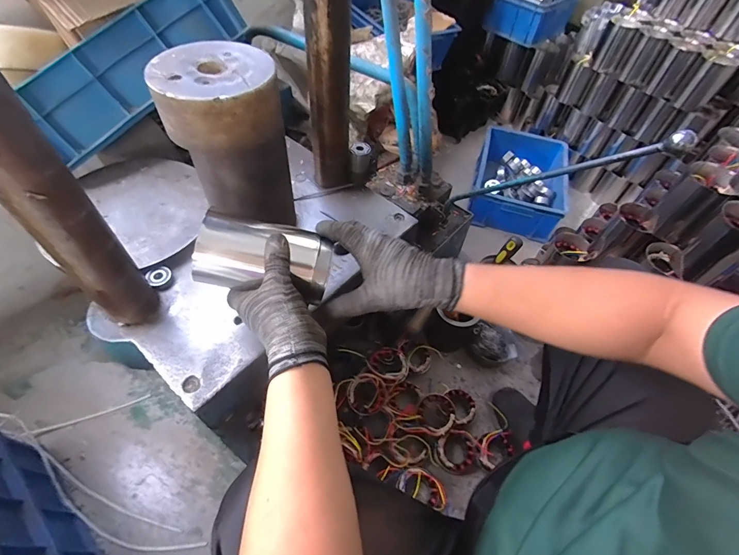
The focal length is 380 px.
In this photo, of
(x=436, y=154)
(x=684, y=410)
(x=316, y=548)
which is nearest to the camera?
(x=316, y=548)

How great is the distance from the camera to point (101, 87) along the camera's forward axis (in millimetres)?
612

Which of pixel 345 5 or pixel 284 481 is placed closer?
pixel 284 481

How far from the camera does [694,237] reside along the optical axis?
749mm

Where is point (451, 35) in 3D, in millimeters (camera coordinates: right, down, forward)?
(275, -811, 1264)

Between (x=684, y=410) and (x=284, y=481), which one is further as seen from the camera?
(x=684, y=410)

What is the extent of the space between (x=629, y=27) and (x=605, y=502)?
135.0 centimetres

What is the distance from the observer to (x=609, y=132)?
1313 millimetres

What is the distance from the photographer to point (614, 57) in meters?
1.192

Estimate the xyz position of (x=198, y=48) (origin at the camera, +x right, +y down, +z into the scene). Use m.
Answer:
(-0.215, -0.288, 0.472)

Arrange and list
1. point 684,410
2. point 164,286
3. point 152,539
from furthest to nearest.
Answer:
point 152,539
point 164,286
point 684,410

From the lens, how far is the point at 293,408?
0.356m

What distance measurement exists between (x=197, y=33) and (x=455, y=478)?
1.010 m

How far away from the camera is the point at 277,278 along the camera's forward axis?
39.7cm

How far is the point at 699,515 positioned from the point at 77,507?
99.7cm

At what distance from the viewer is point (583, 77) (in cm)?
129.1

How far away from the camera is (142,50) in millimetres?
627

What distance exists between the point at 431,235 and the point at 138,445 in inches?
32.42

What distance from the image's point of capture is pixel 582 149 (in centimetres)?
144.8

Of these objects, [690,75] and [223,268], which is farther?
[690,75]

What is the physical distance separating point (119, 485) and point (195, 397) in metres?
0.526

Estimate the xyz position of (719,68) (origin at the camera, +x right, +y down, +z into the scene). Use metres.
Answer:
(0.960, -0.571, 1.032)

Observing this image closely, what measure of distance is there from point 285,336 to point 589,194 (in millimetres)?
1472
